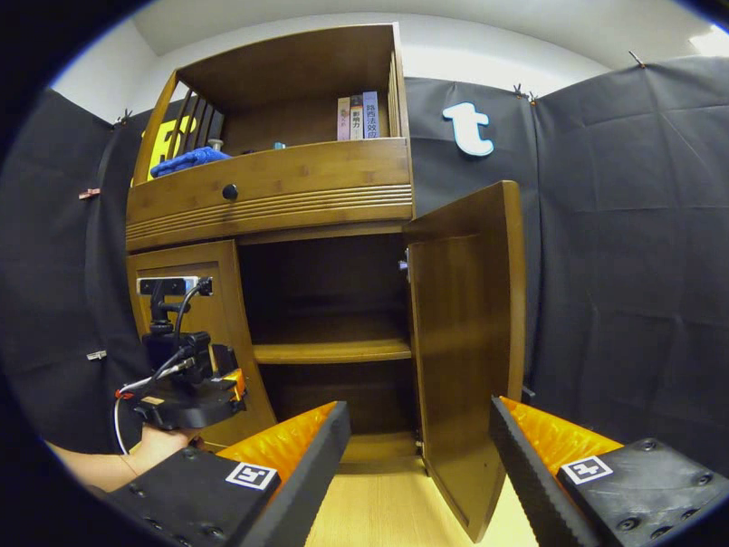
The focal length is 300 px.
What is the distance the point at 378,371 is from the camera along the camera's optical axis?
2.782 feet

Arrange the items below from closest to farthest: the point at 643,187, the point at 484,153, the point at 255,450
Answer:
the point at 255,450 < the point at 643,187 < the point at 484,153

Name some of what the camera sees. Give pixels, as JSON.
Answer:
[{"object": "light wood floor", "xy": [384, 529]}]

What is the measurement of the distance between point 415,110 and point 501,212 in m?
1.020

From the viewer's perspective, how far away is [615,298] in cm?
67.0

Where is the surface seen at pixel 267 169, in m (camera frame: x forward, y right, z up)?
(0.418, -0.160, 0.184)

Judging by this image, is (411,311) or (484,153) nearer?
(411,311)

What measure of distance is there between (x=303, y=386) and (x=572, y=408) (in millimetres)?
1008

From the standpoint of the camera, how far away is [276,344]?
0.534 meters

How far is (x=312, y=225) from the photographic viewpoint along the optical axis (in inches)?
16.50

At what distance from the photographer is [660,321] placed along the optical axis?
50.0cm

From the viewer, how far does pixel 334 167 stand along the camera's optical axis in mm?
414

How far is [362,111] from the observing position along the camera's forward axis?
618 millimetres

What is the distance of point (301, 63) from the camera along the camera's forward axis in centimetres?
55.5

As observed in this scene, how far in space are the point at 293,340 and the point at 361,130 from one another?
1.817 feet

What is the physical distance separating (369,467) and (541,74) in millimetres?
1945

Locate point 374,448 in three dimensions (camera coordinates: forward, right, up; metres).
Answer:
(0.559, 0.004, -0.459)

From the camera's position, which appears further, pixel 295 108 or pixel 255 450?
pixel 295 108
